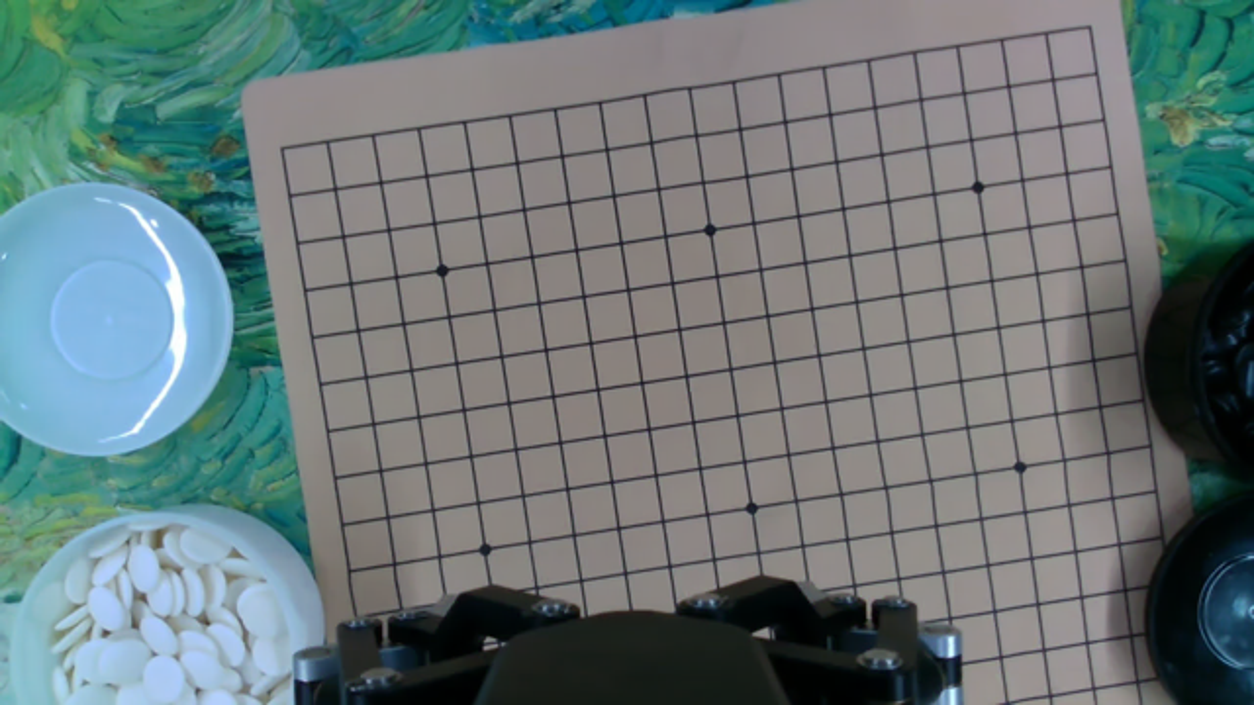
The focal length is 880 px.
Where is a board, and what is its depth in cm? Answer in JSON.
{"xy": [716, 265], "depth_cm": 44.6}
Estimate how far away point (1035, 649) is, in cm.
45.1
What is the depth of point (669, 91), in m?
0.443
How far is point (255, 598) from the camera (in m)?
0.402
